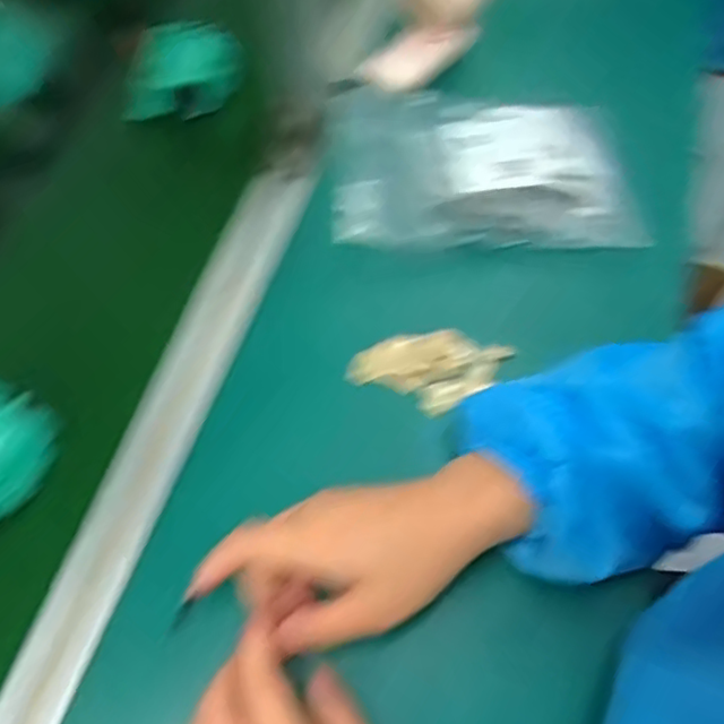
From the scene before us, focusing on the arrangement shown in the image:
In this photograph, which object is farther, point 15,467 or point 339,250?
point 339,250

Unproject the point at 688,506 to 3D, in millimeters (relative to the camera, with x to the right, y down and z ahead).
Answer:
(177, 78, 387)

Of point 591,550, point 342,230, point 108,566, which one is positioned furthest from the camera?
point 342,230

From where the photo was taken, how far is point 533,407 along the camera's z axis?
16.03 inches

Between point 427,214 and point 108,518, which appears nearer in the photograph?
point 108,518

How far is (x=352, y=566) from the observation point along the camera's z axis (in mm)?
366

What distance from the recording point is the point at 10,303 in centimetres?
52.8

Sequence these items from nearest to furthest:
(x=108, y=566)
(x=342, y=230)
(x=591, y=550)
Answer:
(x=591, y=550) < (x=108, y=566) < (x=342, y=230)

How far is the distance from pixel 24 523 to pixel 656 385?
46.0 cm

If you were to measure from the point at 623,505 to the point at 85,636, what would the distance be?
312 millimetres

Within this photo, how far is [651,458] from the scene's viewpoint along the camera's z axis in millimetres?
379

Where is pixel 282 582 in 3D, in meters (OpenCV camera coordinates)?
(-0.041, 0.113, 0.367)

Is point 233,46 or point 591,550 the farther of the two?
point 233,46

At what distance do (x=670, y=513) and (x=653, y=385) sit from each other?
7.1 centimetres

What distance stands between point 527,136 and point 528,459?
278mm

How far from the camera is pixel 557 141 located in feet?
1.829

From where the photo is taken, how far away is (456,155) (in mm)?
539

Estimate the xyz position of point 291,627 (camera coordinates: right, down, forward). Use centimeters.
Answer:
(-3.6, 13.6, 36.7)

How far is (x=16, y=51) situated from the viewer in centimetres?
61.0

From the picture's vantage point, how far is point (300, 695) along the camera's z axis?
1.175ft

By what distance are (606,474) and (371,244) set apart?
0.793ft

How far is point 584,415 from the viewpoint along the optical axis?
0.396 m

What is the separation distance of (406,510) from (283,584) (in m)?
0.074
